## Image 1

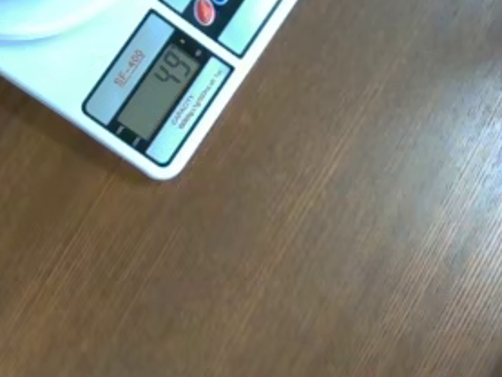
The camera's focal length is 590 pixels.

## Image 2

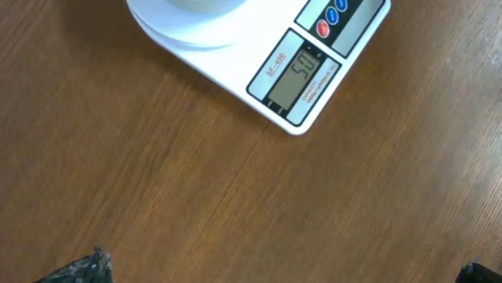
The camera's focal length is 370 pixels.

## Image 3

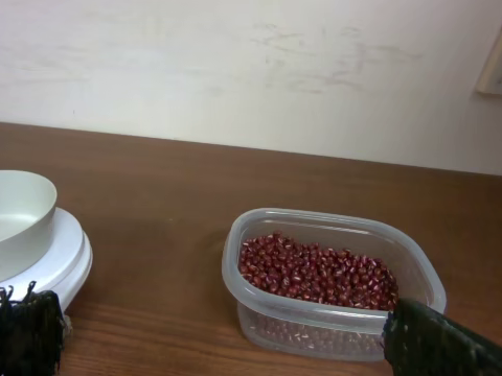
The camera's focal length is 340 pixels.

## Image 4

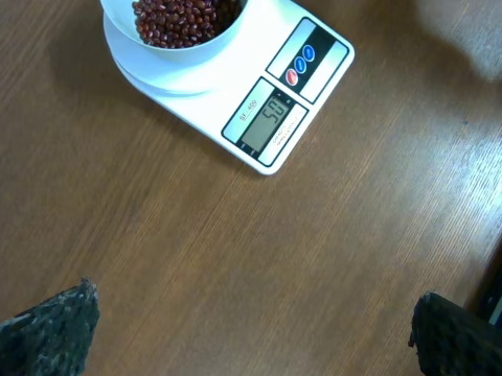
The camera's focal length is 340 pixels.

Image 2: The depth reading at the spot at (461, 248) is 29.7 cm.
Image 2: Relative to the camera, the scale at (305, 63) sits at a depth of 31.4 cm.
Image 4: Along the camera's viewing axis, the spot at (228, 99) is 31.2 cm out.
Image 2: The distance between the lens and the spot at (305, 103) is 31.2 cm.
